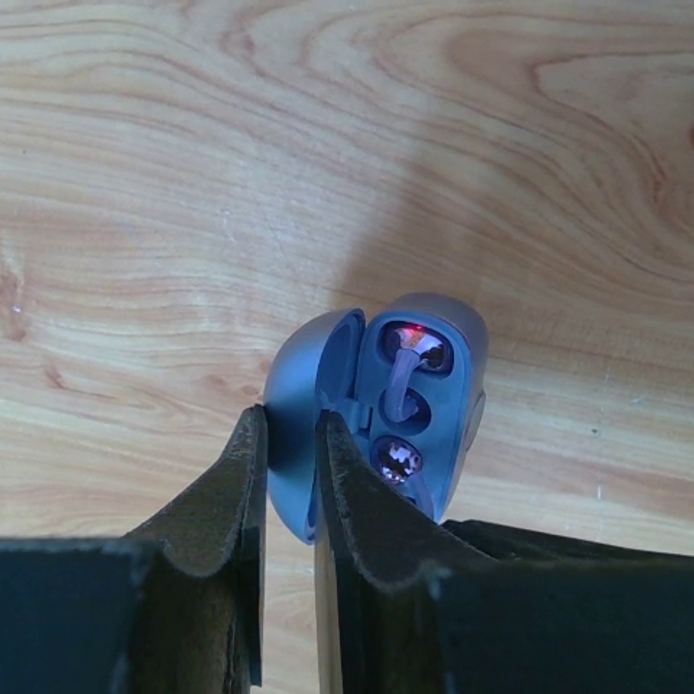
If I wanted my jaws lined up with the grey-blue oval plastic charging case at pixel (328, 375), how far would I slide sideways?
8mm to the right
